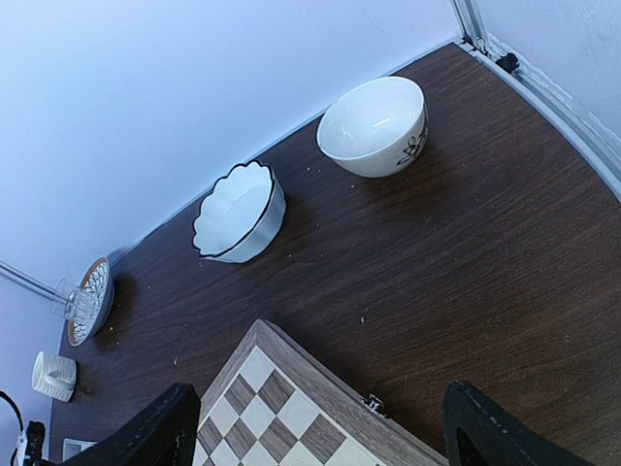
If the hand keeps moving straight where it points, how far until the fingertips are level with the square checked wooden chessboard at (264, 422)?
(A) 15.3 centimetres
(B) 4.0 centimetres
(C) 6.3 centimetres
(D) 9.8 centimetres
(D) 9.8 centimetres

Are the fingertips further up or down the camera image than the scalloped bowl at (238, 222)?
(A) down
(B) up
(A) down

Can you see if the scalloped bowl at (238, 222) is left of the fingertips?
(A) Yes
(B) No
(A) Yes

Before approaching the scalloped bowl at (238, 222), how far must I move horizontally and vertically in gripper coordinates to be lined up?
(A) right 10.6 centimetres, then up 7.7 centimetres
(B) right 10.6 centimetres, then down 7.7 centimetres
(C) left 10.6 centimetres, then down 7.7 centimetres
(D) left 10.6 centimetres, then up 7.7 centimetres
(C) left 10.6 centimetres, then down 7.7 centimetres

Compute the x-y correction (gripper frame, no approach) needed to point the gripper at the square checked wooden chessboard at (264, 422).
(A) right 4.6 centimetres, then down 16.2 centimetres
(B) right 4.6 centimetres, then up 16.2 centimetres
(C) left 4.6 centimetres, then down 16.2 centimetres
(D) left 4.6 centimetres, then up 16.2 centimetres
(C) left 4.6 centimetres, then down 16.2 centimetres

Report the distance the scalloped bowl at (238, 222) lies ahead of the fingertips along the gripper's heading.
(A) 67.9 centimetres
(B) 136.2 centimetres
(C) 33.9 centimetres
(C) 33.9 centimetres

